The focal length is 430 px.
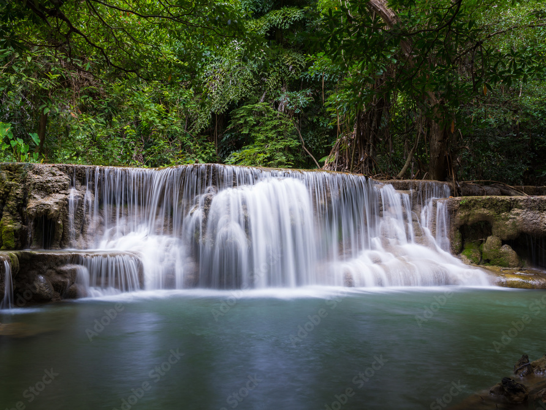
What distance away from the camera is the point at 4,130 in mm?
10646

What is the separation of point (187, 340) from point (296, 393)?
1.86 m

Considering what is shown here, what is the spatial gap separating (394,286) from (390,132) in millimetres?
6641

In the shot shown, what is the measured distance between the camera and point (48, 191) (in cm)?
922

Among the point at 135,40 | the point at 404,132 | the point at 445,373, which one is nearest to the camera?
the point at 445,373

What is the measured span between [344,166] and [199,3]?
935 centimetres

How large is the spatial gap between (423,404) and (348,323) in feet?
8.48

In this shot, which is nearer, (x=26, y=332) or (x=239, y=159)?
(x=26, y=332)

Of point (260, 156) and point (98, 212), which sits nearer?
point (98, 212)

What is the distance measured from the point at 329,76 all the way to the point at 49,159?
9365mm

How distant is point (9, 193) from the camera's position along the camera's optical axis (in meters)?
8.88

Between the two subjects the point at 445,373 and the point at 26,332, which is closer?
the point at 445,373

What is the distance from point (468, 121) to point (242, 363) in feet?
12.1

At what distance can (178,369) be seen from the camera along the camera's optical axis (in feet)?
12.6

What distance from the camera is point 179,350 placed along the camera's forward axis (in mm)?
4433

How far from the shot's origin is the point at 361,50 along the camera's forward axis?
3.76 meters

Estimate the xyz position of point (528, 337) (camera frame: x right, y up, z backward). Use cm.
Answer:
(292, -151, -494)

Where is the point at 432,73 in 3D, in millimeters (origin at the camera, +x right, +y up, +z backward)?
(1519, 1247, -4125)

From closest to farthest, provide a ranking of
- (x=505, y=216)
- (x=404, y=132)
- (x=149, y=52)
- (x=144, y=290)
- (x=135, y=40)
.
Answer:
(x=135, y=40) → (x=149, y=52) → (x=144, y=290) → (x=505, y=216) → (x=404, y=132)

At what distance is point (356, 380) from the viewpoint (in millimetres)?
3584

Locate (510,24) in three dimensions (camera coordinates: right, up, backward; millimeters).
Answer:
(6621, 5007, -12034)

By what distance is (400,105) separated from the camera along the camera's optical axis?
1414 cm

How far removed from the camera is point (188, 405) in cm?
311
